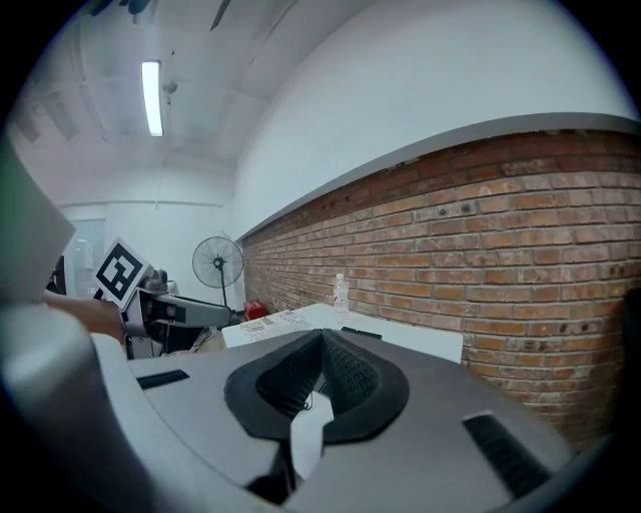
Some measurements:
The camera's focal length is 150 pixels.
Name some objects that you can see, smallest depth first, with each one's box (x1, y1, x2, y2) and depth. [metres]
- clear plastic bottle: [334, 274, 349, 322], 0.655 m
- red object: [244, 300, 267, 320], 1.545 m
- black standing fan: [192, 236, 243, 307], 2.104 m

